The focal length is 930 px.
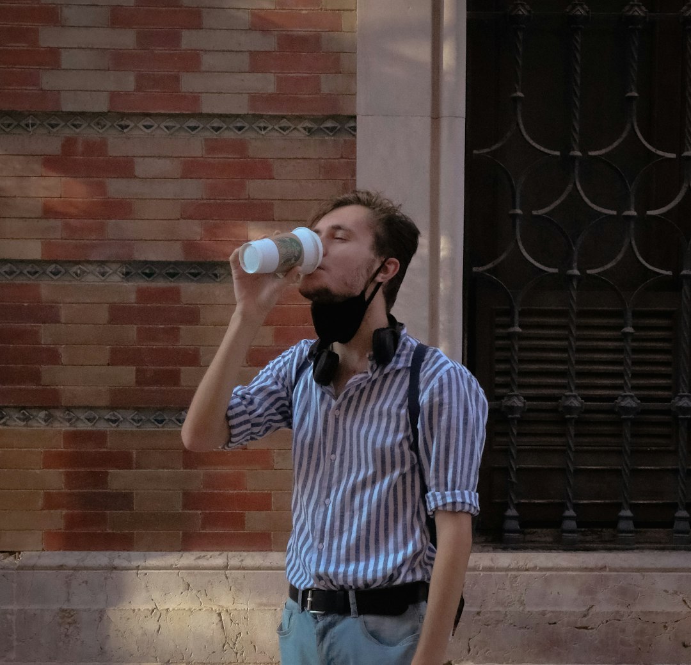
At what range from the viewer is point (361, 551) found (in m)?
2.15

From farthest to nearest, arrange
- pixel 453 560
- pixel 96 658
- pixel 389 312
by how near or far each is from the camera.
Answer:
pixel 96 658 → pixel 389 312 → pixel 453 560

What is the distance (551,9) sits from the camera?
15.4 ft

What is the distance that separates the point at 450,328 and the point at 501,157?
1.01 metres

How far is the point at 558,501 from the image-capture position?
4.67m

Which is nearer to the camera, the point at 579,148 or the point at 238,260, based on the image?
the point at 238,260

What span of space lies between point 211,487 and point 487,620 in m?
1.43

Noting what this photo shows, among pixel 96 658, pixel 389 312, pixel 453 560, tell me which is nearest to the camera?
pixel 453 560

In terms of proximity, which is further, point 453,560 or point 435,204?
point 435,204

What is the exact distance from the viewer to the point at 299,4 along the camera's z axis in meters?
4.28

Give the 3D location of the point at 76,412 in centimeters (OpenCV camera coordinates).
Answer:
(-125, 37, 435)

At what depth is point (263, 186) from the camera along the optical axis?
4309 mm

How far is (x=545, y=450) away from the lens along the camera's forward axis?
470cm

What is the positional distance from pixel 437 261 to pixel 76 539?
6.96 feet

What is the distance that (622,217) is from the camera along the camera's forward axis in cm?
466

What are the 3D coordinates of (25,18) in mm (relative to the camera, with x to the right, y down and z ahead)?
(-1458, -1429, 4262)

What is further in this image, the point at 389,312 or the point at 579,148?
the point at 579,148

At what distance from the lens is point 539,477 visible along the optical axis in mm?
4715

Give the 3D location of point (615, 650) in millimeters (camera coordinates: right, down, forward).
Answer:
(1269, 1491, 4387)

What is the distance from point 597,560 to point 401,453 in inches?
104

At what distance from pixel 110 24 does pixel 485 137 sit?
6.18 ft

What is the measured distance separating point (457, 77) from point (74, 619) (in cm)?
304

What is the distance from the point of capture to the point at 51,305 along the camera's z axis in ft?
14.2
